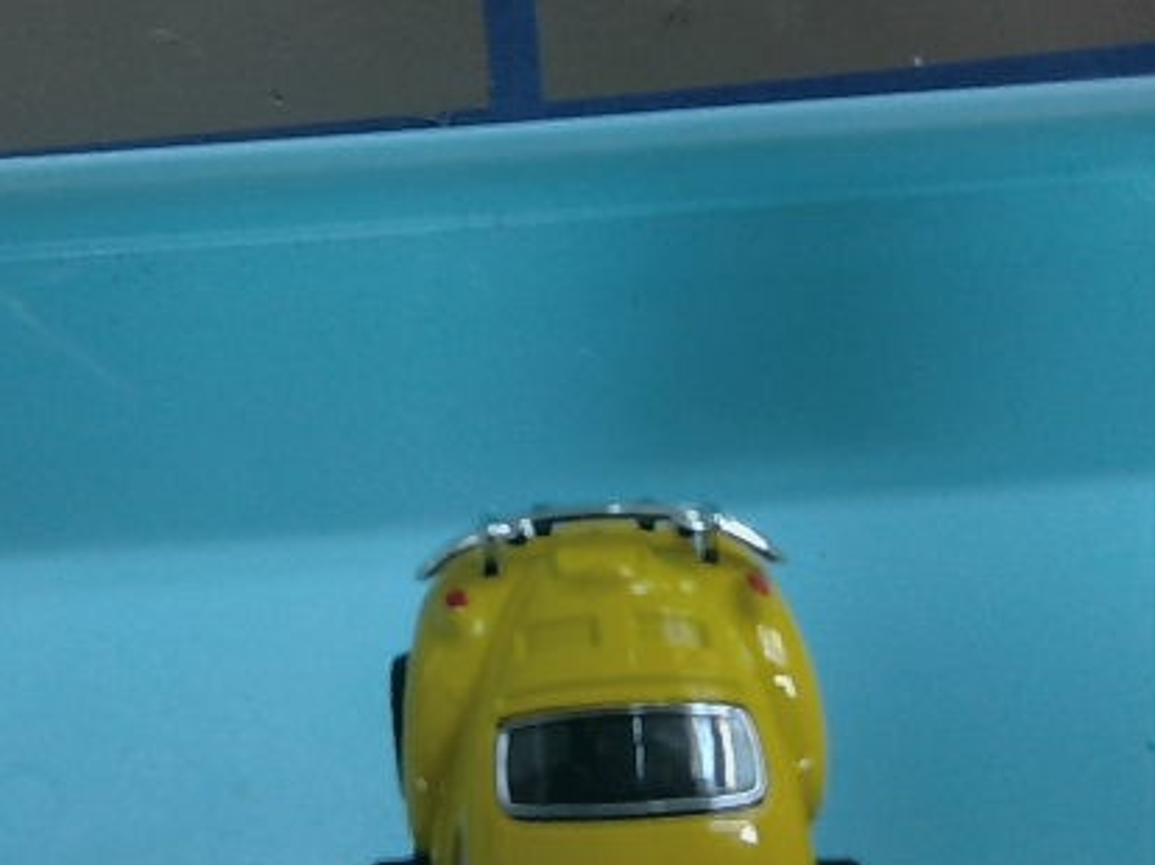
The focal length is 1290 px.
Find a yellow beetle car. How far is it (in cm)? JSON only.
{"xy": [609, 707], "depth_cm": 13.2}
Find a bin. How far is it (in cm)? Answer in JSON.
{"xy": [46, 475], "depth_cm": 25.6}
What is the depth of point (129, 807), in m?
0.27
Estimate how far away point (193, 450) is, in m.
0.26
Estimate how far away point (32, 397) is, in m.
0.25
